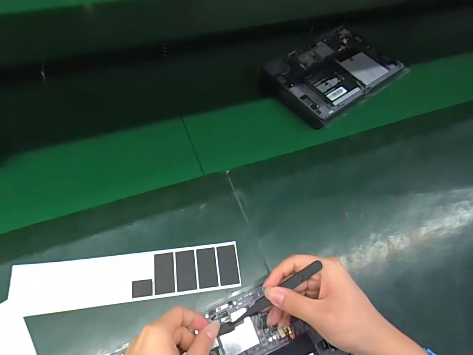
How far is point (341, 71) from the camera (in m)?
0.55
